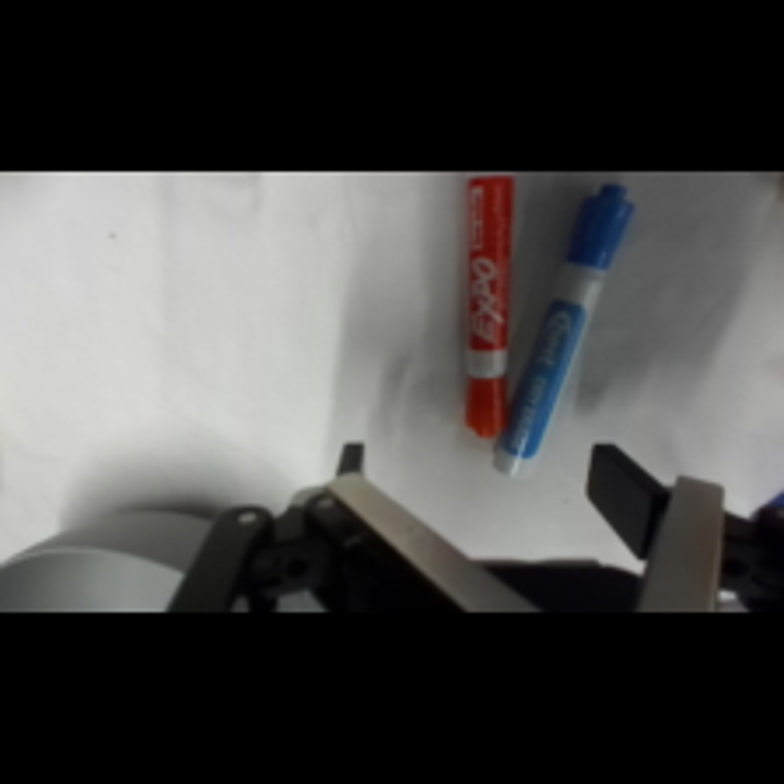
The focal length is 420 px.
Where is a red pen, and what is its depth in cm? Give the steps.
Position in the image: (491, 194)
Edges: (470, 304), (505, 304)
Apparent span = 505 - 470 = 35 px
True span ~ 1.4 cm
Depth = focal length * true span / apparent span = 420 * 1.4 / 35 = 16.8 cm
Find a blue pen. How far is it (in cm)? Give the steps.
Position in the image: (603, 222)
Edges: (545, 324), (581, 338)
Apparent span = sqrt((581 - 545)**2 + (338 - 324)**2) = 39 px
True span ~ 1.5 cm
Depth = focal length * true span / apparent span = 420 * 1.5 / 39 = 16.2 cm
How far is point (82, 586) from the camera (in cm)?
24.3
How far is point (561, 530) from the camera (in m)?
0.215
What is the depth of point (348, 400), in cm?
20.4
